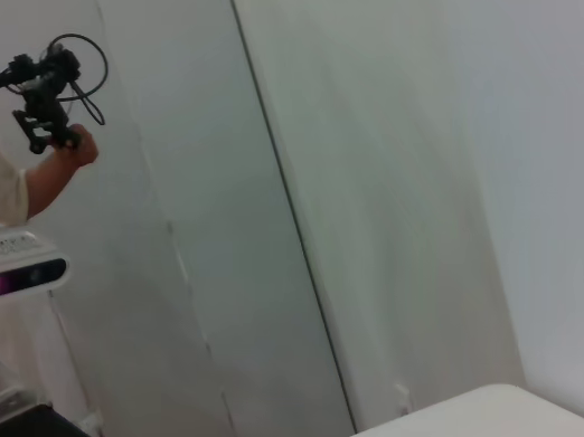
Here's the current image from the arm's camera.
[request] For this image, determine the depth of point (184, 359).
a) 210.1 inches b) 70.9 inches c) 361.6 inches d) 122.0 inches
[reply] b
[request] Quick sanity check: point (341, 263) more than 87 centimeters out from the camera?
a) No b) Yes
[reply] b
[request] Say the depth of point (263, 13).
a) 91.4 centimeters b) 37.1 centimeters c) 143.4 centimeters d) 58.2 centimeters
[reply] c
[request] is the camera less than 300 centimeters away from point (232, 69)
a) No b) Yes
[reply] b
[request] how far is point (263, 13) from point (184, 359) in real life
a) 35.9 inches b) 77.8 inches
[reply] a
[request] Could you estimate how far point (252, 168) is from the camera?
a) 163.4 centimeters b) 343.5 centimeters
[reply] a
